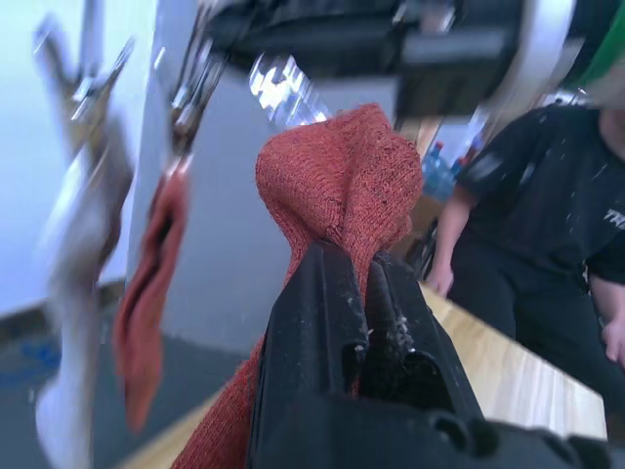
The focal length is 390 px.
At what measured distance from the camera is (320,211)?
9.1 cm

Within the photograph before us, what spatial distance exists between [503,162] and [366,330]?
1013 mm

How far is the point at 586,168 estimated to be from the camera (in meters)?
0.88

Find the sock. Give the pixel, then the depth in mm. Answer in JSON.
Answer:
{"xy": [332, 176], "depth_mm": 99}

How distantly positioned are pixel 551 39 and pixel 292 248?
9.6 cm

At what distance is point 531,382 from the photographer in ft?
1.52

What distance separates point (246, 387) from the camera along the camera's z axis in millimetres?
76

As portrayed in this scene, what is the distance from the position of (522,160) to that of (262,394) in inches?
41.11

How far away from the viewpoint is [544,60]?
114 millimetres

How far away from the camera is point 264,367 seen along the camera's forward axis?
0.06 metres

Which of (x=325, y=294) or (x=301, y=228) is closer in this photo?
(x=325, y=294)

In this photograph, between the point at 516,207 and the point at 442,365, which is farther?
the point at 516,207

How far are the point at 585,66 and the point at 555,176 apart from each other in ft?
3.07

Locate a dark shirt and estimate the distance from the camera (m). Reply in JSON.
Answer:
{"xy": [546, 215], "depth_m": 0.921}

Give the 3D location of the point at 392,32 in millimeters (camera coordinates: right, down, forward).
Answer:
(24, -61, 115)

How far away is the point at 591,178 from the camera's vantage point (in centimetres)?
87.9

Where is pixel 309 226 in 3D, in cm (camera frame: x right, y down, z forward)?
(-0.1, -0.2, 9.6)

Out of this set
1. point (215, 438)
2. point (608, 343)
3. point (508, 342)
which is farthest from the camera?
point (608, 343)

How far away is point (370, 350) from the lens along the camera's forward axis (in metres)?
0.07
